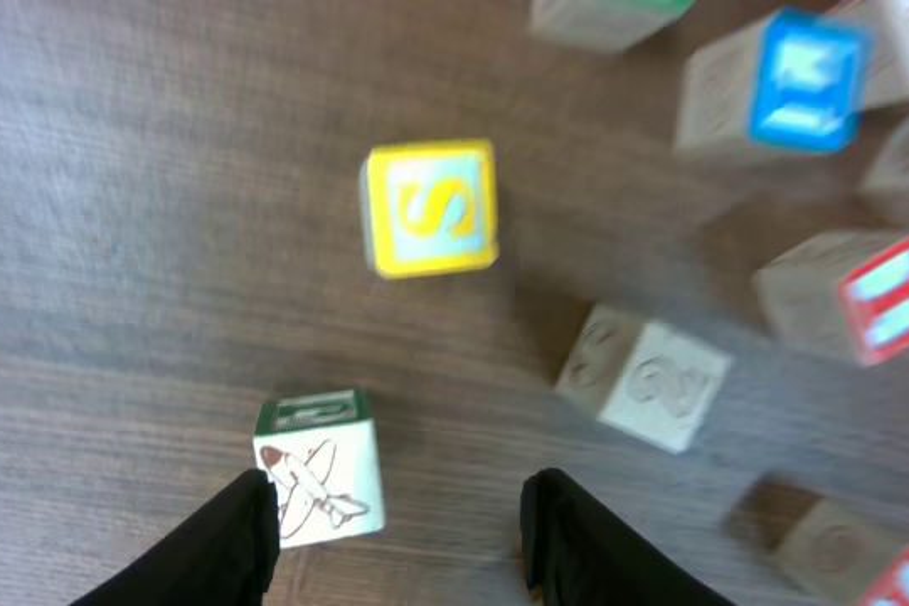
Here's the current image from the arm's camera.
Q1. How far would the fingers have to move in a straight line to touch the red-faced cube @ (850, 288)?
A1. Distance from the claw tips to the red-faced cube @ (850, 288) is estimated at 14.1 cm.

